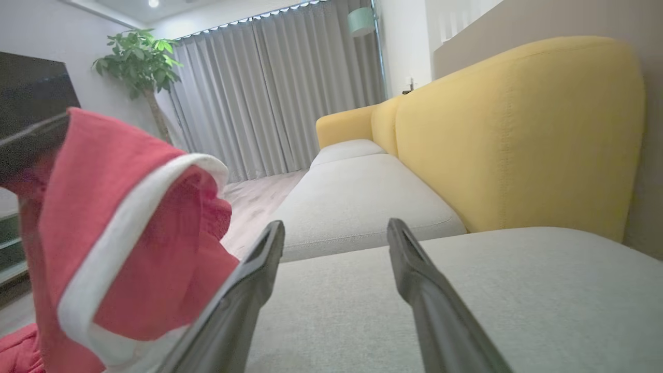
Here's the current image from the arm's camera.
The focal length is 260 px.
What depth does the camera see the spot at pixel (189, 91) at? No need to be exact. Tell me briefly.
Around 3.46 m.

the depth at the spot at pixel (250, 149)? No need to be exact. Answer in a sentence.
The spot at pixel (250, 149) sits about 3.67 m away.

which is nearer, the spot at pixel (536, 223) or the spot at pixel (445, 349)
Answer in a sentence.
Pretty sure it's the spot at pixel (445, 349).

Compute the depth of the spot at pixel (340, 70) in camera coordinates. No need to be exact. Answer in a sentence.
The camera is 3.31 m from the spot at pixel (340, 70).

Now find how far the spot at pixel (445, 349) is from the spot at pixel (265, 275). No need to be exact. Answer in a sentence.
My estimate is 0.05 m.

If I'm looking through this camera, how far away is the spot at pixel (265, 275)? No need to be exact. Tell me briefly.
Maybe 0.08 m.

I'm wondering how far the spot at pixel (459, 189) is from the spot at pixel (536, 223). No need to be exact. Tell me briefly.
Somewhere around 0.20 m.

Distance between the spot at pixel (250, 149) and the spot at pixel (189, 91) please
No need to be exact. Tell me briefly.
Somewhere around 1.10 m.

